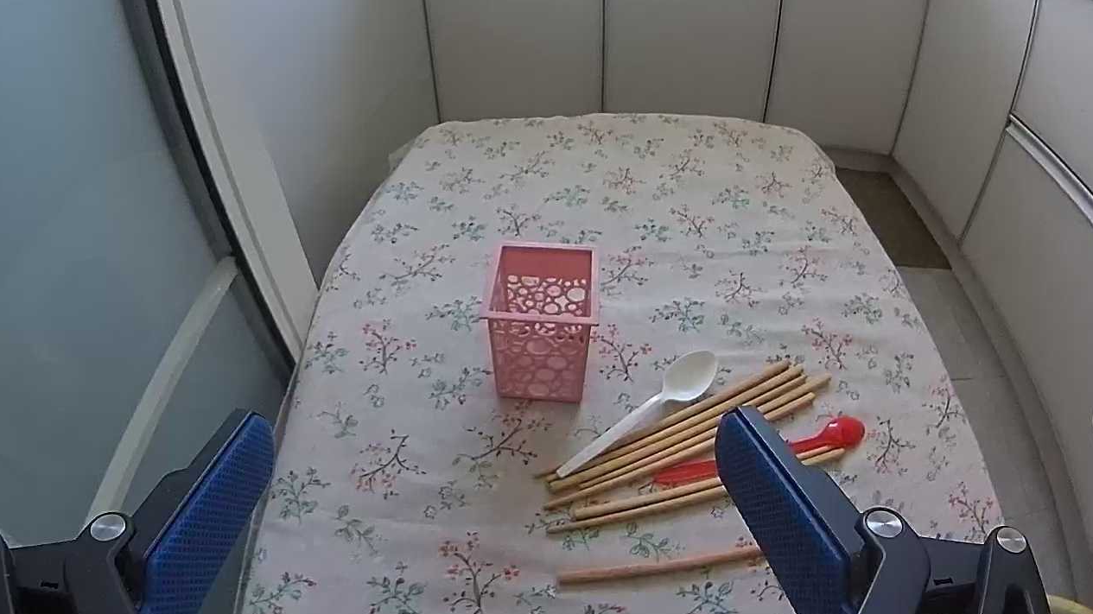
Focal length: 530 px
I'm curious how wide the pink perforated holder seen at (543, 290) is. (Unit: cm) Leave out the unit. 7.3
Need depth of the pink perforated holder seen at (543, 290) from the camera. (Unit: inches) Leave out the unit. 16.6
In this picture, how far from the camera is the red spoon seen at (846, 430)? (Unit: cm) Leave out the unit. 35.0
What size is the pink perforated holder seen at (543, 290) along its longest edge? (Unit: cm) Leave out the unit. 12.0
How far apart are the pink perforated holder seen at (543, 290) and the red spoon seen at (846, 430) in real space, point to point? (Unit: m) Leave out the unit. 0.282
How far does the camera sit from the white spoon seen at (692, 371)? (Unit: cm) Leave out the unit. 41.1
